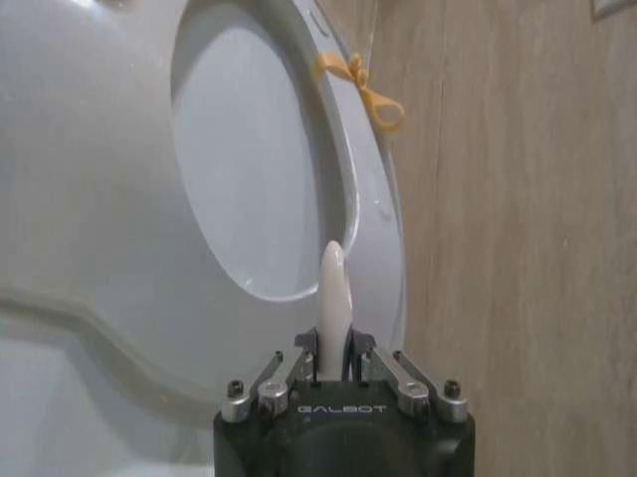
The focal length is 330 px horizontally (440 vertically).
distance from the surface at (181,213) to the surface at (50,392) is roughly 0.108 metres
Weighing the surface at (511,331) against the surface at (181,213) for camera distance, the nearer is the surface at (181,213).
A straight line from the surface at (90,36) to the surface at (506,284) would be 0.617 metres long.
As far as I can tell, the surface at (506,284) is 0.566 metres from the camera.
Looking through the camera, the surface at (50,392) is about 0.189 metres away.
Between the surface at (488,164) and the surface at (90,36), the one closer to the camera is the surface at (90,36).
